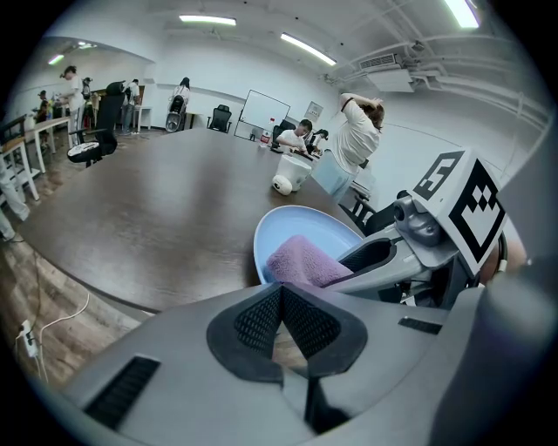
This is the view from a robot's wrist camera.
<question>Answer this for the image: pixel (387,190) closer to the camera than the plate at (300,229)?</question>
<answer>No.</answer>
<question>Tell me the distance from the viewpoint to pixel (194,113).</question>
<answer>272.9 cm from the camera.</answer>
<question>Is pixel (216,257) nearer than 6 cm to the camera or not?</question>
<answer>No.</answer>
<question>Quick one: depth of pixel (278,98)?</question>
<answer>It's 312.9 cm away.</answer>
